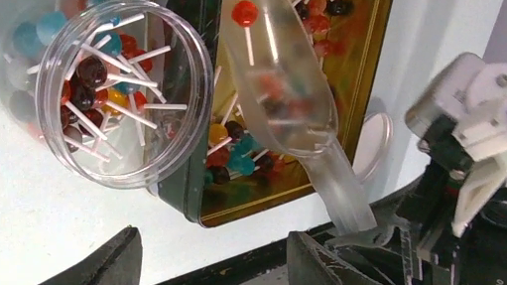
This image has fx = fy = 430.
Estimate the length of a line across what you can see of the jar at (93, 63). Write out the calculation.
Physical span ≈ 10.1 cm
Edge pixels: (32, 6), (188, 153)
Apparent span = √((188 − 32)² + (153 − 6)²) = 214 px
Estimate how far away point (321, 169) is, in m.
0.28
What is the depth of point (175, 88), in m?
0.23
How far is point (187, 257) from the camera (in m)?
0.34
